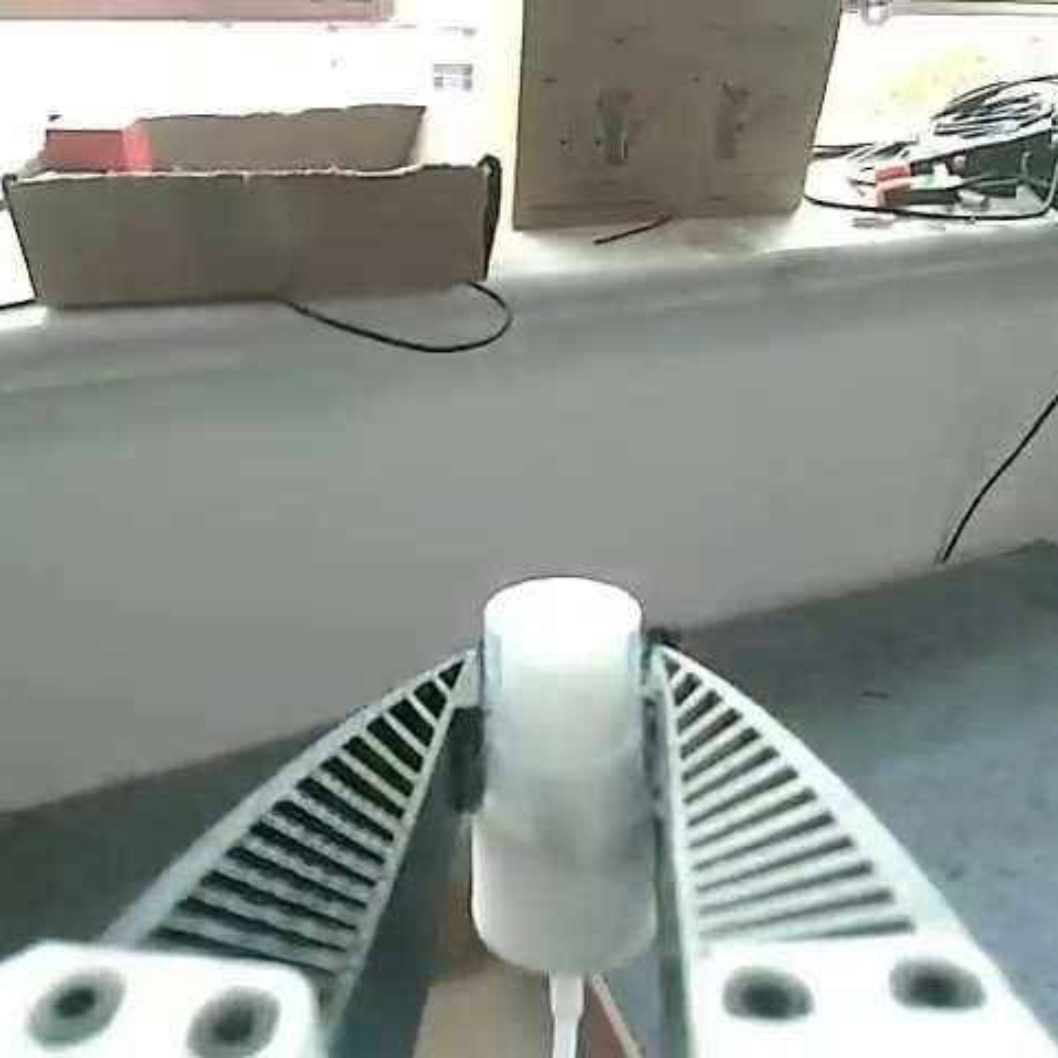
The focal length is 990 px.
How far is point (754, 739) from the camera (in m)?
0.111
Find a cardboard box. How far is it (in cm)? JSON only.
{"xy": [314, 203], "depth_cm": 38.6}
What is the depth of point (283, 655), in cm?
54.1
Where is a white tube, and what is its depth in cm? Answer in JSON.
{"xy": [563, 843], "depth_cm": 13.1}
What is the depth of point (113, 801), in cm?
54.5
